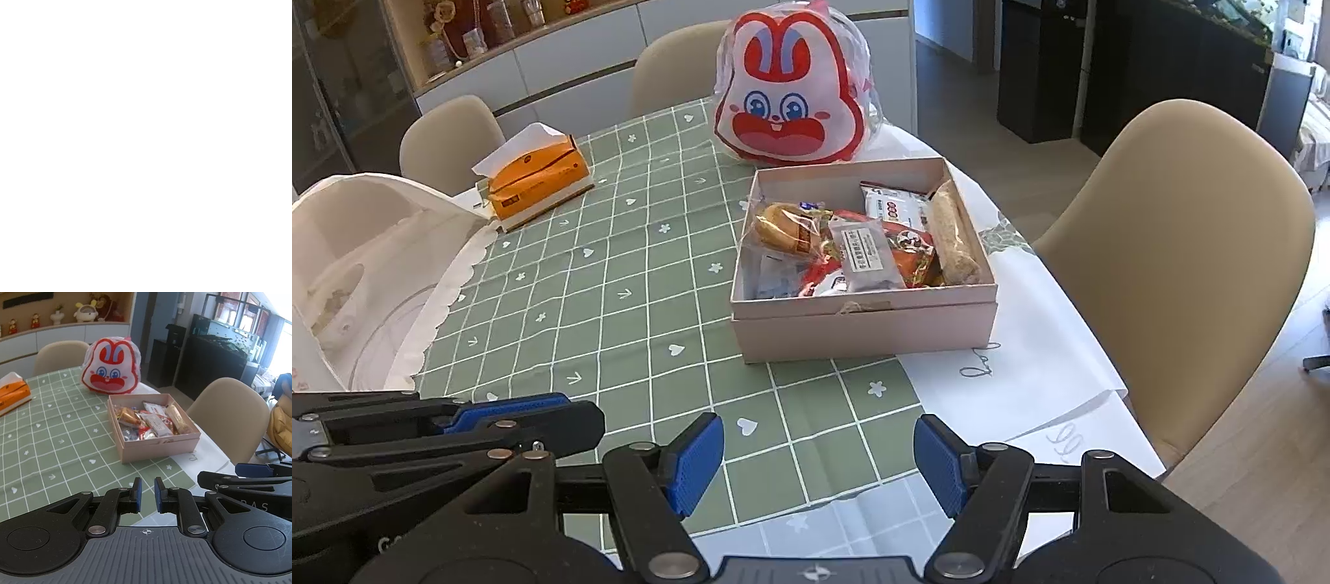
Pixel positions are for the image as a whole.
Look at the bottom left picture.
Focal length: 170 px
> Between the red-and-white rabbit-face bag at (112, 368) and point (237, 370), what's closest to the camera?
That's the red-and-white rabbit-face bag at (112, 368).
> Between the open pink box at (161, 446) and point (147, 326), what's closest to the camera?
That's the open pink box at (161, 446).
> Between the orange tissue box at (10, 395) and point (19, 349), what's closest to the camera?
That's the orange tissue box at (10, 395).
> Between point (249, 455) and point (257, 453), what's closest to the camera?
That's point (249, 455).
